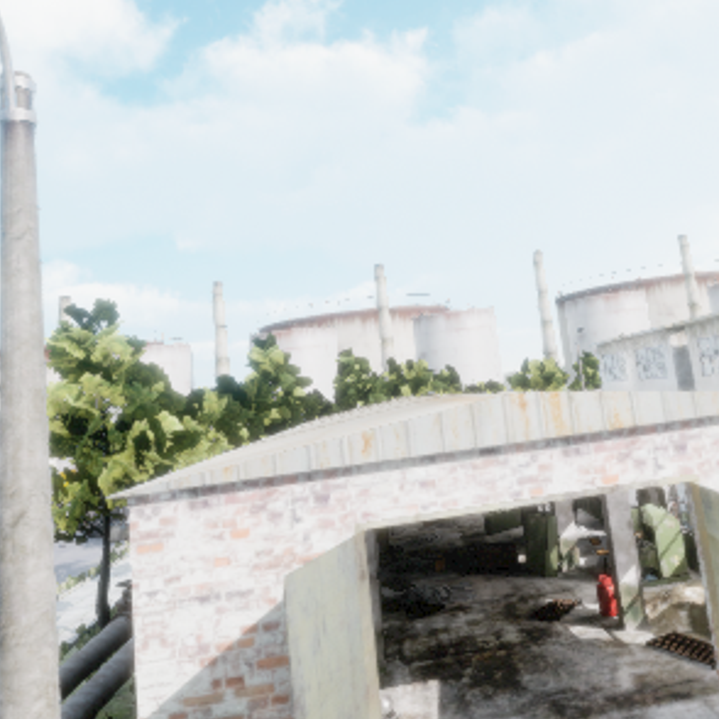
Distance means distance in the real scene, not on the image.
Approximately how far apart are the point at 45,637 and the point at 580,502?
30682 mm

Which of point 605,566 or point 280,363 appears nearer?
point 605,566

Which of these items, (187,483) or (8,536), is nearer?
(8,536)

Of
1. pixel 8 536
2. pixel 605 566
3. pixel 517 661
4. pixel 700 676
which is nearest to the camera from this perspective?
pixel 8 536

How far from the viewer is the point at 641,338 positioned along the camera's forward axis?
169 ft

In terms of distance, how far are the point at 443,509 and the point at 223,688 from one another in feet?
13.6

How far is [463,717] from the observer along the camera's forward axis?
1530cm

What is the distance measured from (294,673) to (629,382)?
49.6 meters

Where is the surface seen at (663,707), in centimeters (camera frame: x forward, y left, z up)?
(1407, -542, -601)

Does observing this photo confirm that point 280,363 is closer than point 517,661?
No

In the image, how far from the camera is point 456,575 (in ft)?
86.0

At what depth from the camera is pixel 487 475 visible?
13094 millimetres

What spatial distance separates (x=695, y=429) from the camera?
13021 millimetres

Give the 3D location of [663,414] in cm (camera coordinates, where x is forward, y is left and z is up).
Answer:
(1280, -516, -91)

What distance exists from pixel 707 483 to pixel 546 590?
35.0ft

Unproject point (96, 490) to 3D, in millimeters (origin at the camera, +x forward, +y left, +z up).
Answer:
(26909, 7930, -3855)

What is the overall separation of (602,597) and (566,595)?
8.28ft

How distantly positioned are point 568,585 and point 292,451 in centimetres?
1311

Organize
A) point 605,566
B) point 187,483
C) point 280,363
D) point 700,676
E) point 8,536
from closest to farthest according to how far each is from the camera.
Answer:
1. point 8,536
2. point 187,483
3. point 700,676
4. point 605,566
5. point 280,363

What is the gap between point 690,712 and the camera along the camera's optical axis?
44.9 feet

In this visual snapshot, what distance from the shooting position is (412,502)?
13109 mm

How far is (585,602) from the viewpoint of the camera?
20.9m

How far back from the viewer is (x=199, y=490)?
13208 millimetres
